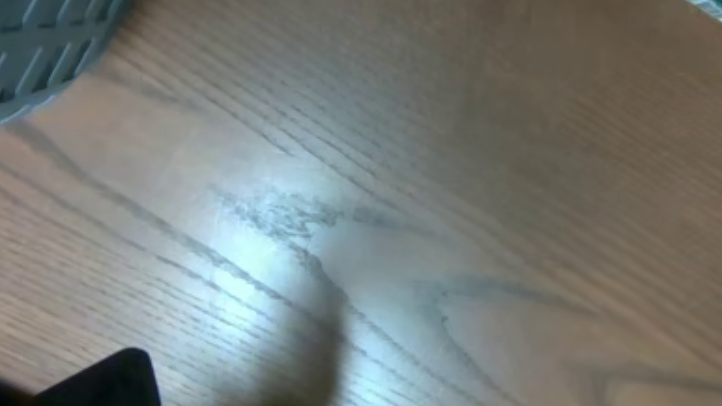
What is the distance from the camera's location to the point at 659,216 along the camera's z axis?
12.63 inches

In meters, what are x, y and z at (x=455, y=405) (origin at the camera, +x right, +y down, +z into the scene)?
(0.058, 0.121, 0.366)

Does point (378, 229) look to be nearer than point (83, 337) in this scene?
Yes

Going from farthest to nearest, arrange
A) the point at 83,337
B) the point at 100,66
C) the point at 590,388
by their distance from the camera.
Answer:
the point at 83,337 → the point at 590,388 → the point at 100,66

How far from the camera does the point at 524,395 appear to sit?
0.360 metres

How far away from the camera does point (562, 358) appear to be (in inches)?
13.80

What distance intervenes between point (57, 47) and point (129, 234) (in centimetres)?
13.2

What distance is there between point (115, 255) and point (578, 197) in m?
0.259

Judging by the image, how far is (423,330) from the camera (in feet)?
1.162

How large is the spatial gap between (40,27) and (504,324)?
0.870ft

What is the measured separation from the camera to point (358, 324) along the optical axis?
1.172 feet

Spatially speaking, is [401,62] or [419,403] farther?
[419,403]

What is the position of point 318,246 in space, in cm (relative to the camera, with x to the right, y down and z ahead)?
(-2.2, 2.4, 34.6)

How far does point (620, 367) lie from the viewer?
1.143ft

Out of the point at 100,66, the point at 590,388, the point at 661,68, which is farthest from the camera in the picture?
the point at 590,388

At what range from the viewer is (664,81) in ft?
0.986

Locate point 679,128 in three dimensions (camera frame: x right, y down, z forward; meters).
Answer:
(0.172, -0.040, 0.306)

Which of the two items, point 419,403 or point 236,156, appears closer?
point 236,156

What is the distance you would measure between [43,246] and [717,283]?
0.381m

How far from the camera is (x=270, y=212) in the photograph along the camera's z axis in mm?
344

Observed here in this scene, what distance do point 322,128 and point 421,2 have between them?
0.084m

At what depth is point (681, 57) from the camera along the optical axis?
0.972 ft

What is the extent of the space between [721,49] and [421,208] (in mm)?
181
